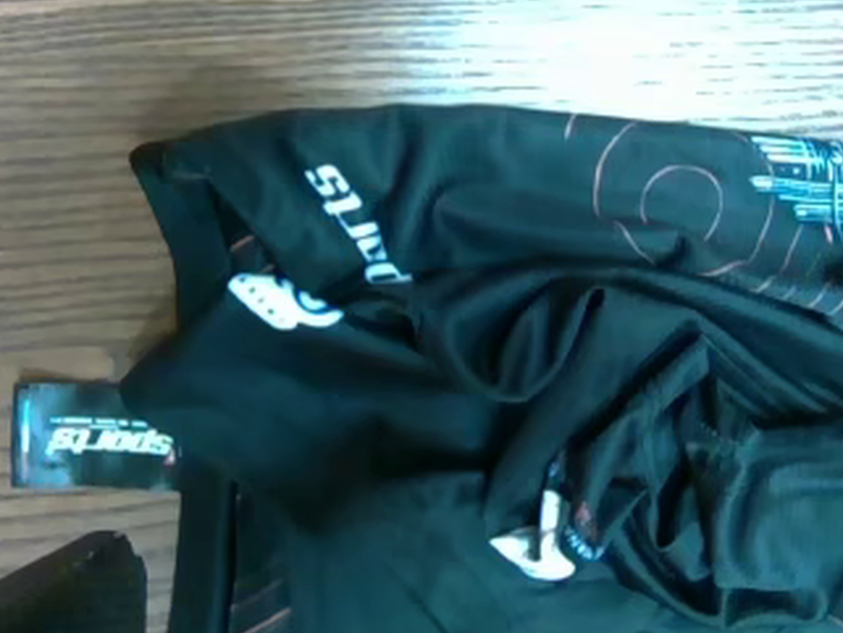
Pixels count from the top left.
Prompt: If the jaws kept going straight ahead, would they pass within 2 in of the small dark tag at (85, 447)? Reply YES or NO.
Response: NO

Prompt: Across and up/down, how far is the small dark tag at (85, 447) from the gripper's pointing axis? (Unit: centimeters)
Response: left by 12.9 cm, then down by 7.4 cm

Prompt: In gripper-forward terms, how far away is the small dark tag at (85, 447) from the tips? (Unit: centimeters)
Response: 12.1 cm

